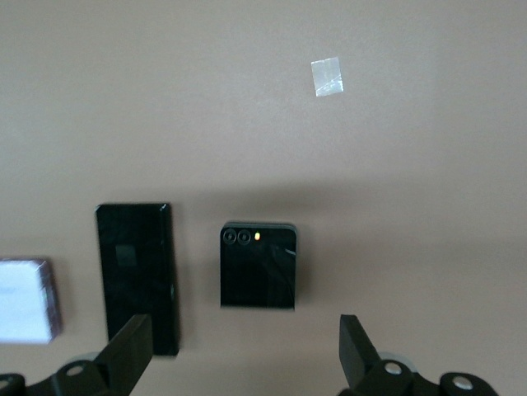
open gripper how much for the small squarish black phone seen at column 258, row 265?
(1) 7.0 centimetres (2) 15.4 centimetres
1
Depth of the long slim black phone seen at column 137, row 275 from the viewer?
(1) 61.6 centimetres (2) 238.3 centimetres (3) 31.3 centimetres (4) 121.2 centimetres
3
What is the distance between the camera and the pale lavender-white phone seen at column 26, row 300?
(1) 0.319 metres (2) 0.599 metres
1
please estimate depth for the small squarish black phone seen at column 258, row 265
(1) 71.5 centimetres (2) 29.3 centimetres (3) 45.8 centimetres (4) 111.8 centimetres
2
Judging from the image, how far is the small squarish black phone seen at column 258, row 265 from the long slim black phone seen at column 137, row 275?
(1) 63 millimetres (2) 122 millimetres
2
